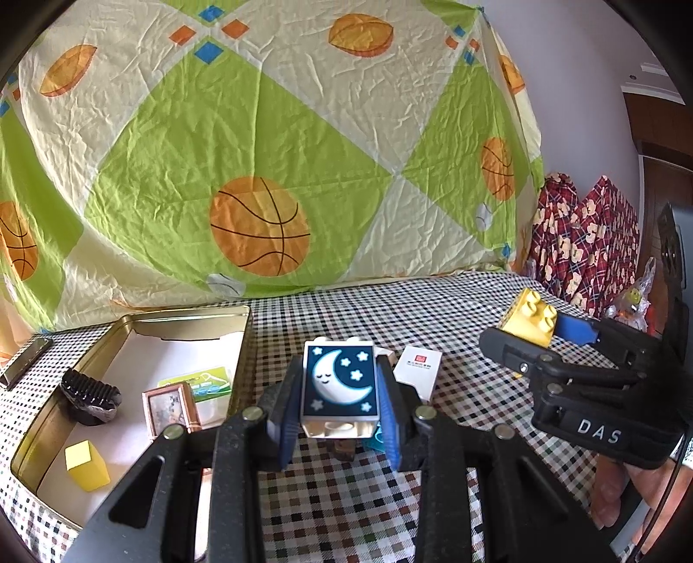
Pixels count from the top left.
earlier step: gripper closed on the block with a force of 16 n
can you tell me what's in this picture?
a black gripper holds a block with a moon and stars on it over a checkered tablecloth, with a gold-edged tray of small items to the left, a sports-ball patterned cloth behind, and a hand holding another black gripper with a yellow block on the right.
Give me the range from the camera to the point at (358, 149). Use inches. Return JSON.
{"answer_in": 15.3}
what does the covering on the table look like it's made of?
it looks like woven fabric.
What is the depth value of the point at (505, 307)? Use inches. Return JSON.
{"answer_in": 16.3}
Where along the depth axis is the point at (241, 279), counting from the camera? Use inches. Return JSON.
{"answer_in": 16.0}
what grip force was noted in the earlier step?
16 n
Is the point at (377, 477) farther from the camera than the moon-printed white brick located at (339, 383)? Return JSON.
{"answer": true}
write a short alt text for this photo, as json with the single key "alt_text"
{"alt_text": "black gripper holding a moon and stars block above a checkered tablecloth, with a tray of small objects beside it"}
